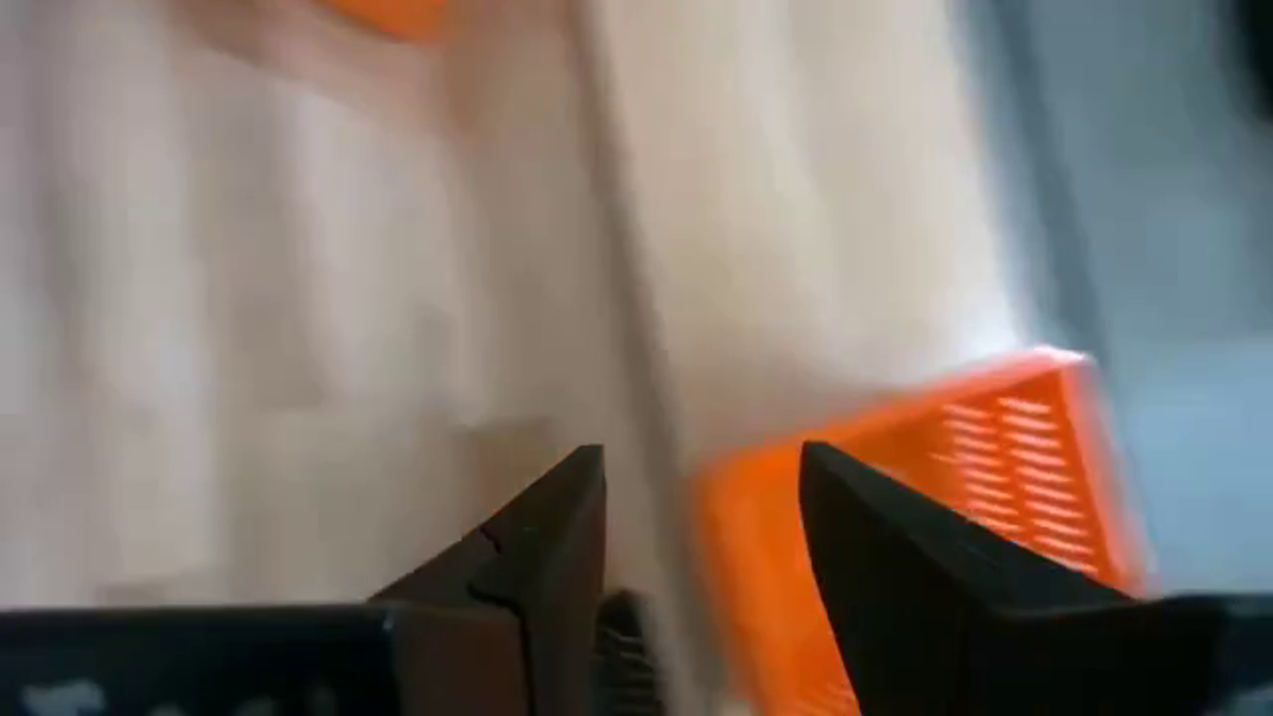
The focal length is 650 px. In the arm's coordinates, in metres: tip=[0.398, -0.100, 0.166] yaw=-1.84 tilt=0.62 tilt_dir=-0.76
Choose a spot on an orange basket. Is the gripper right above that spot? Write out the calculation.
Orange basket: pixel (931, 450)
Going straight down, the gripper lands at: (544, 471)
Error right in the picture ≈ 0.164 m
Error up in the picture ≈ 0.010 m
Picture right, in the arm's axes = (cos(yaw), sin(yaw)) = (cos(-1.84), sin(-1.84)) = (-0.266, -0.964)
Picture up, in the arm's axes = (-sin(yaw), cos(yaw)) = (0.964, -0.266)
Move = error right × picture right + error up × picture up = 0.164 × (-0.266, -0.964) + 0.010 × (0.964, -0.266) = (-0.034, -0.161) m
Goal = tip + move = (0.398, -0.100) + (-0.034, -0.161) = (0.364, -0.261) m
Distance to move = √((-0.034)² + (-0.161)²) = 0.165 m
Lined up (within 0.02 m)? 0.165 ≥ 0.02, so no
